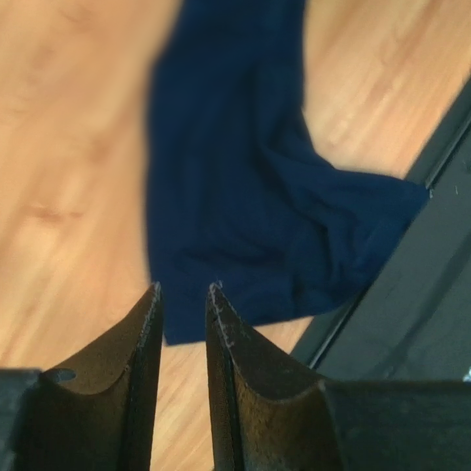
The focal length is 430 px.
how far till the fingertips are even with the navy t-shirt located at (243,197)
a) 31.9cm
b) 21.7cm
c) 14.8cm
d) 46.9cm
b
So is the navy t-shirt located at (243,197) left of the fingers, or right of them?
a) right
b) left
a
